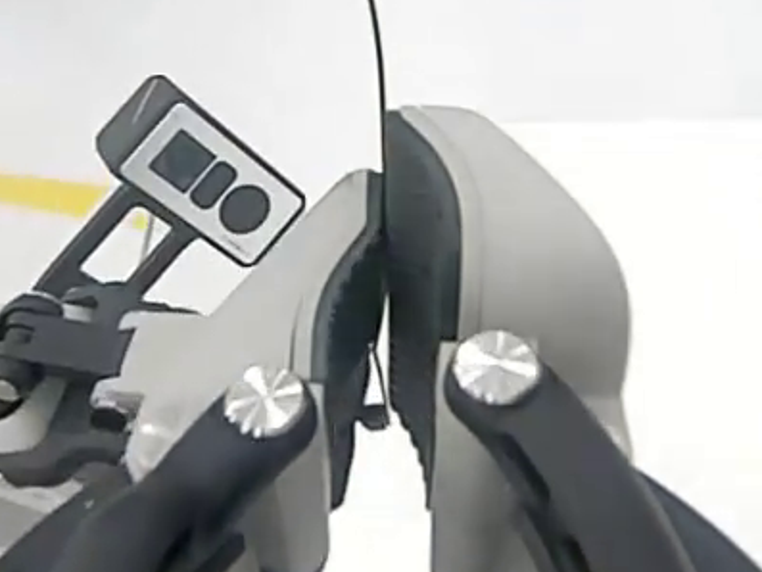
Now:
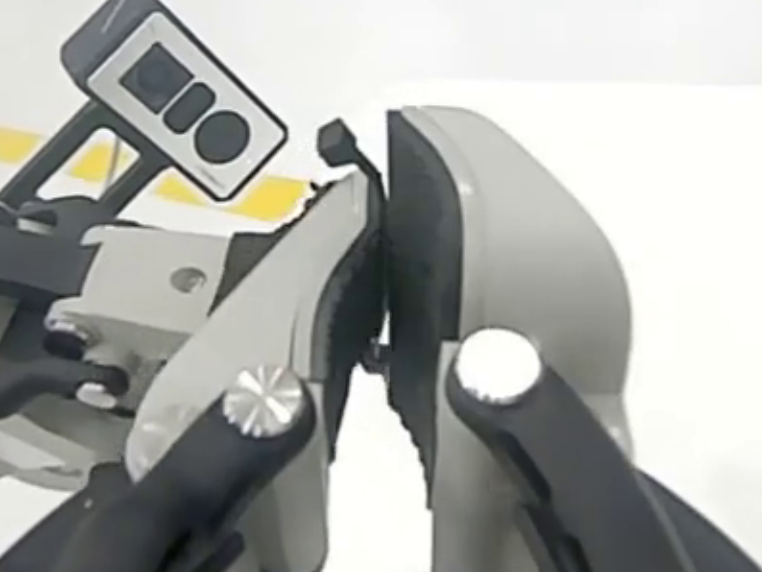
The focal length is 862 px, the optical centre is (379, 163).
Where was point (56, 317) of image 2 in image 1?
[100, 395]
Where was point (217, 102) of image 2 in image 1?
[239, 178]
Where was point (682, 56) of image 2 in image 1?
[708, 76]
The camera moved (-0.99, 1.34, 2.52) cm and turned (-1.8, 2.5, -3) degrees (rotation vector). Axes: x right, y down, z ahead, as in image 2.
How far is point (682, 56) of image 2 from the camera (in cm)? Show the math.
Same point in image 1: (708, 76)
Lens distortion: small
Without the rotation = (708, 76) rotated by (1.8, -2.5, 3) degrees = (671, 66)
Parallax in x = 671 - 682 = -11 px
Pixels from centre = 671 - 379 = 292 px
Depth = (focal length * move right - pixels from centre * move ahead) / parallax = (862 * (-0.99) - 292 * 2.52) / (-11) = (-853.38 - 735.84) / (-11) = -1589.22 / (-11) = 144.5 cm
